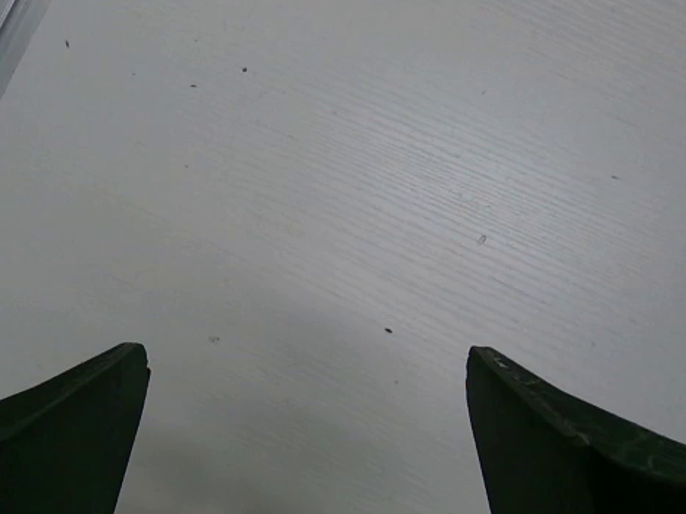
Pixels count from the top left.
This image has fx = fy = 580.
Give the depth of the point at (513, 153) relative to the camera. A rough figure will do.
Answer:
roughly 0.30 m
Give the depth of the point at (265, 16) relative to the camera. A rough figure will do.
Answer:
roughly 0.30 m
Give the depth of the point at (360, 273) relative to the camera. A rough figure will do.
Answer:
roughly 0.29 m
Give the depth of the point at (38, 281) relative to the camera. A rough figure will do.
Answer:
roughly 0.29 m
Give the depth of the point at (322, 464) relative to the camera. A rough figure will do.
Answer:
roughly 0.28 m
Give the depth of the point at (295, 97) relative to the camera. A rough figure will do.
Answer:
roughly 0.30 m
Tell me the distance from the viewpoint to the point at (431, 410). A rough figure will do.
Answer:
roughly 0.28 m
